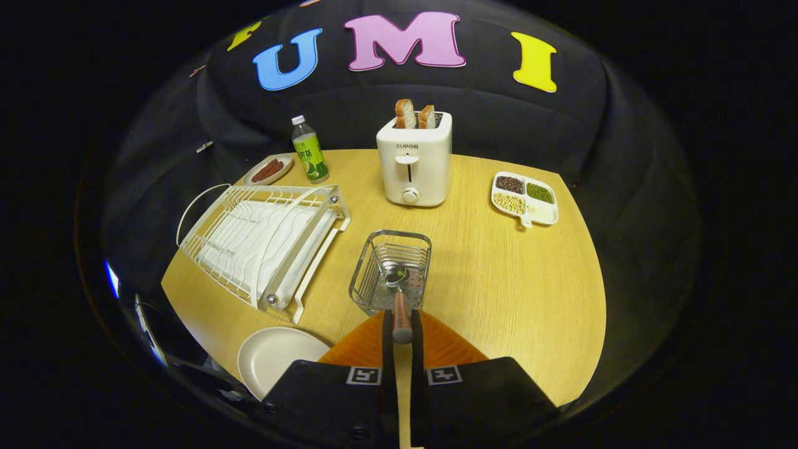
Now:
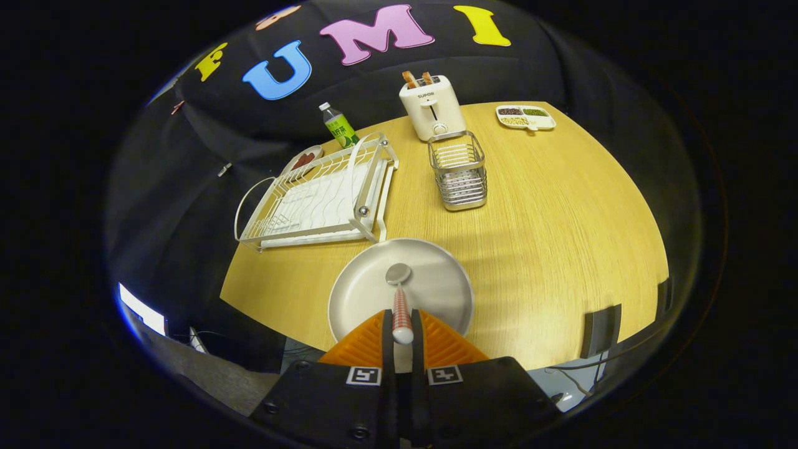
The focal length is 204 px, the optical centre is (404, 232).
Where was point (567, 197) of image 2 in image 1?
[513, 337]
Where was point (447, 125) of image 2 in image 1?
[421, 191]
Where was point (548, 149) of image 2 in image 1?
[529, 259]
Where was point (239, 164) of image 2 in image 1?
[219, 145]
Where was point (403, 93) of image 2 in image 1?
[382, 134]
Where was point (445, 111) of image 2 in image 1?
[425, 173]
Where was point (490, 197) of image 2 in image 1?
hidden
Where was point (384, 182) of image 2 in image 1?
[321, 246]
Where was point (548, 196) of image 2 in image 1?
[491, 331]
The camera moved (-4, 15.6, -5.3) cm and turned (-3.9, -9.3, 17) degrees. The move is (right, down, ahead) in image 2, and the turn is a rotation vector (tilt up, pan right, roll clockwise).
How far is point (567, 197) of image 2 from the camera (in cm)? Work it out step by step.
Same point in image 1: (513, 337)
Lens distortion: too large to triangulate
Depth by eye ≈ 24.3 cm
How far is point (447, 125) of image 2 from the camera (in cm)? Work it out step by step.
Same point in image 1: (421, 191)
Lens distortion: too large to triangulate
Depth by eye ≈ 39.3 cm
